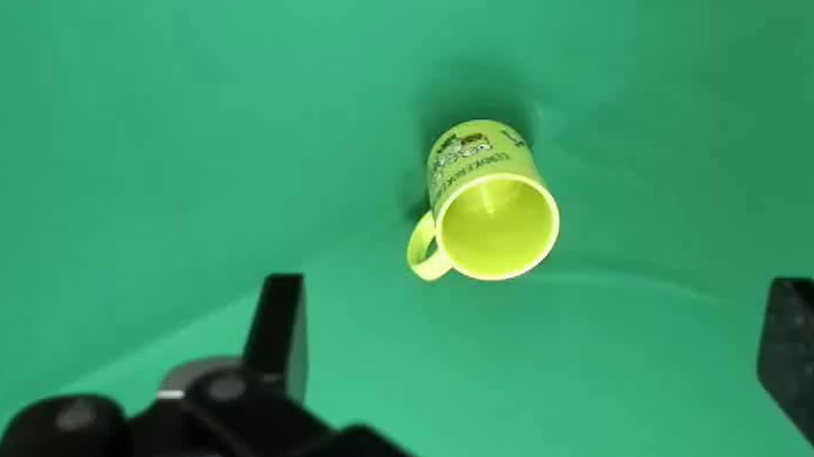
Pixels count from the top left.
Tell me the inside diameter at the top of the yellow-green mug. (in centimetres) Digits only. 8
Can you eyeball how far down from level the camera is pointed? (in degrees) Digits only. 60
